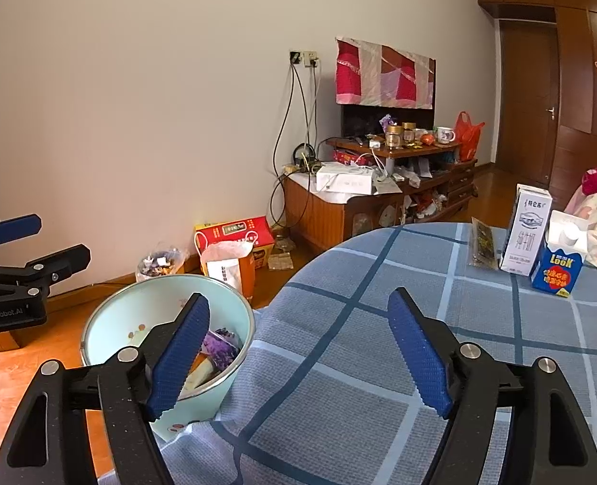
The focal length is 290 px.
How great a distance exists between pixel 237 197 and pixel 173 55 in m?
0.78

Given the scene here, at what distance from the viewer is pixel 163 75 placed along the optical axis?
3.416 feet

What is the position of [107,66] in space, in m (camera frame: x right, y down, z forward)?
(-0.805, -0.717, 0.880)

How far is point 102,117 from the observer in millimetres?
965

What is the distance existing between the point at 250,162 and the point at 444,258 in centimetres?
121.8

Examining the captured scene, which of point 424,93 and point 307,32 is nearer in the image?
point 307,32

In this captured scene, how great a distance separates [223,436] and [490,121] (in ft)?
13.48

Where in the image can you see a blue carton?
[558,268]

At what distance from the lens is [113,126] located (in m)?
1.01

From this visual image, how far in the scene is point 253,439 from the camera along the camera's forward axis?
0.615ft

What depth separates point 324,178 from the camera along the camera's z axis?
4.033 ft

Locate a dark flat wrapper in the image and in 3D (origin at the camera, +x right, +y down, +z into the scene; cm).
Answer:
(484, 244), at (30.0, 0.9, 41.1)

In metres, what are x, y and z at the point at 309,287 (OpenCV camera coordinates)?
(0.013, 0.056, 0.366)

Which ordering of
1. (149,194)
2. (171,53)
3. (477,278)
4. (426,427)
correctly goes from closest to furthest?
1. (426,427)
2. (477,278)
3. (171,53)
4. (149,194)

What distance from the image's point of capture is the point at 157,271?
116.3 cm

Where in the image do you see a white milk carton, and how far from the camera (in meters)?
[527,235], 0.333 meters

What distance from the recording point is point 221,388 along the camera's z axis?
0.844 ft

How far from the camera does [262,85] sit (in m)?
1.32

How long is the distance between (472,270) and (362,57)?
4.558 feet

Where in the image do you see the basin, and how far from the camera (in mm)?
[133,311], 382 mm

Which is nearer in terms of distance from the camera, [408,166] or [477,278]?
[477,278]
